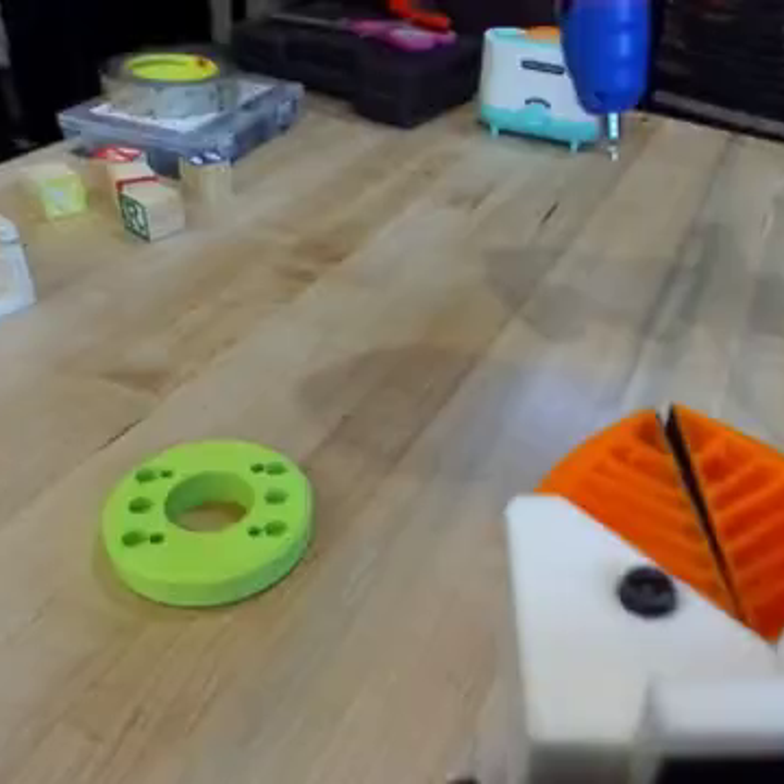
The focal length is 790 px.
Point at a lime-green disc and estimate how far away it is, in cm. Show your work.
Location: (188, 567)
Opposite edges: (103, 523), (310, 523)
Apparent size = 310 − 103 = 207 px
Physical size ≈ 8.7 cm
Distance = focal length × physical size / apparent size = 790 × 8.7 / 207 = 33.2 cm
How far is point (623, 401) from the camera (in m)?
0.48
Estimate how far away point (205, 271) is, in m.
0.55
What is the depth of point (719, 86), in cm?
177.2
